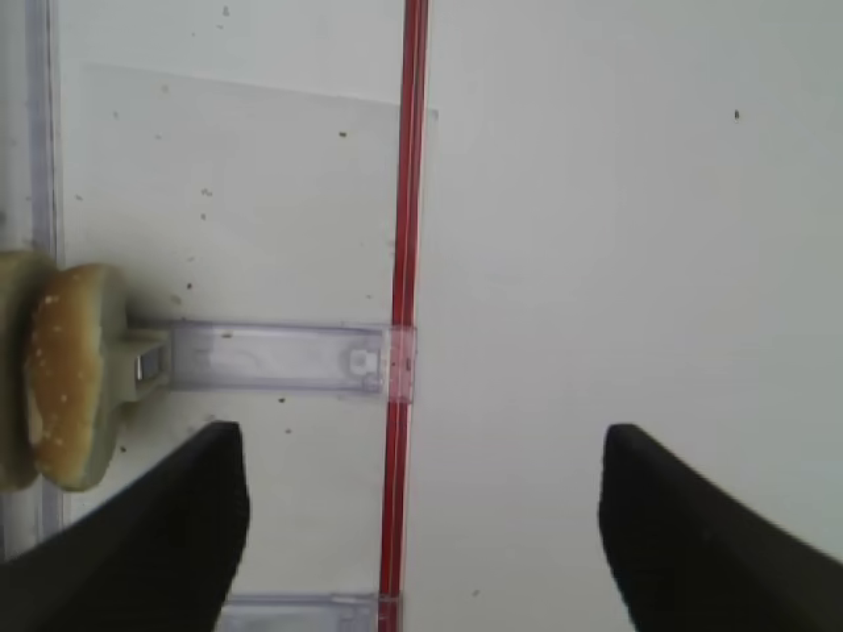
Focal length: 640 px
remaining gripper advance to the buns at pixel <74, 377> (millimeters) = 99
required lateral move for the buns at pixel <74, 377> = left
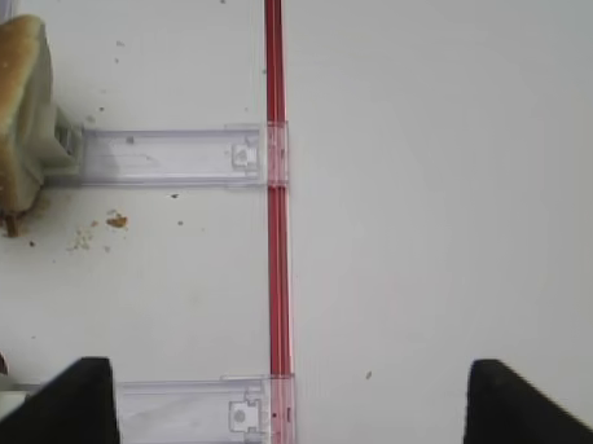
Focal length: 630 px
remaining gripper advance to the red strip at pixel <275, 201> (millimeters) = 233
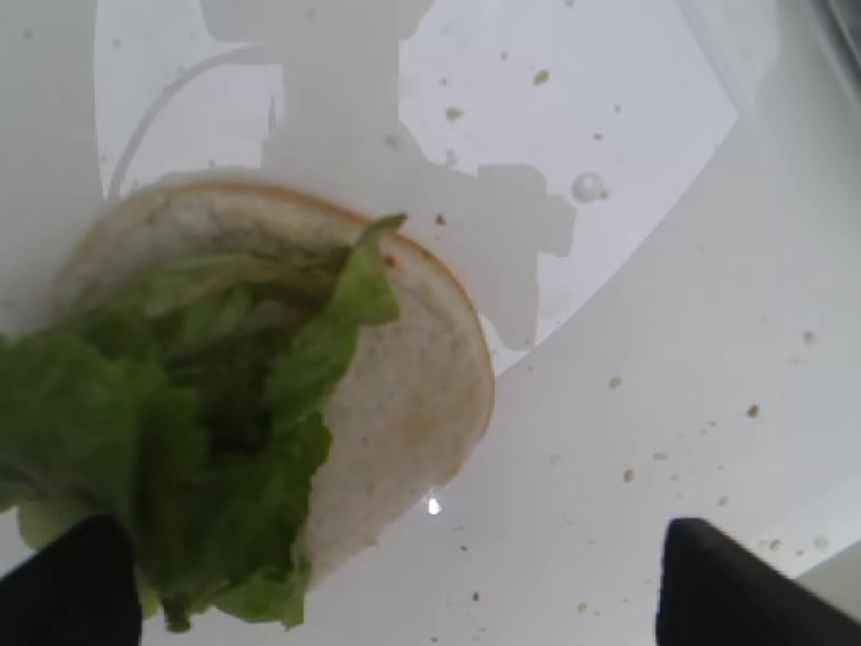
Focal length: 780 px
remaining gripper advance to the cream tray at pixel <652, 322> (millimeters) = 59
